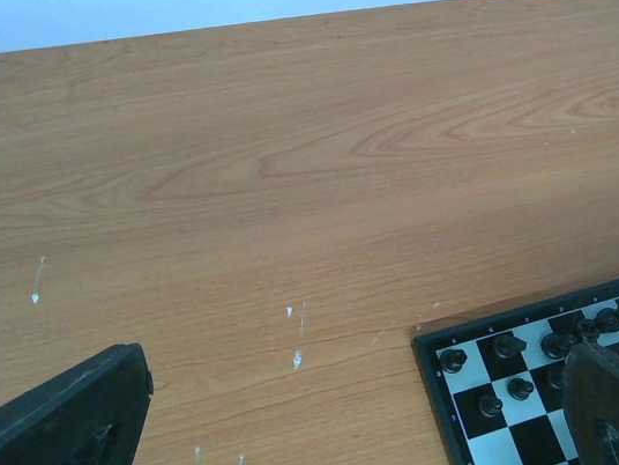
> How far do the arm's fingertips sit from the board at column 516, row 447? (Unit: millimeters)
Around 285 mm
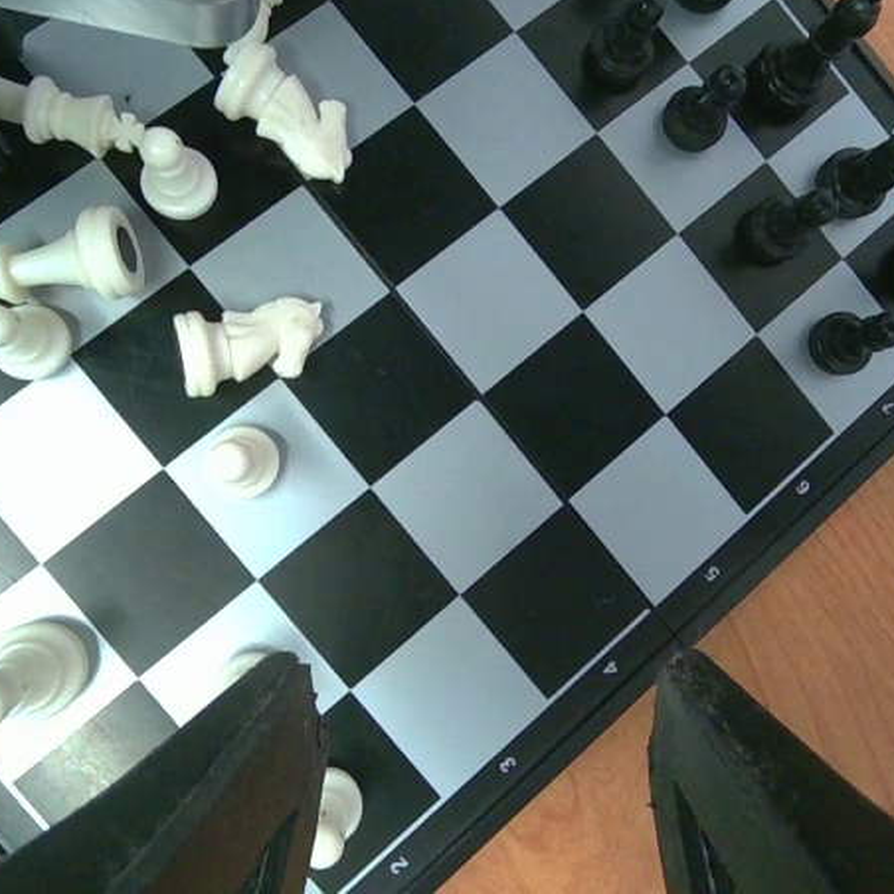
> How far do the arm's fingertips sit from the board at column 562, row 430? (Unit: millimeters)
Around 94 mm
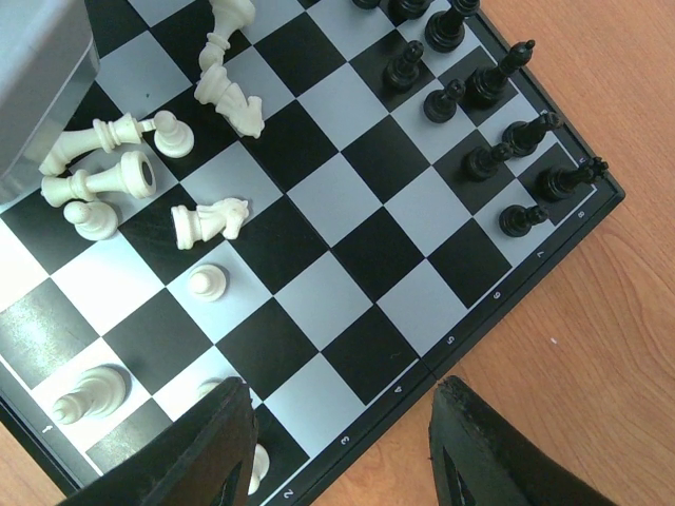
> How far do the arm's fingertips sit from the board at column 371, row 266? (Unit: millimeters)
Around 97 mm
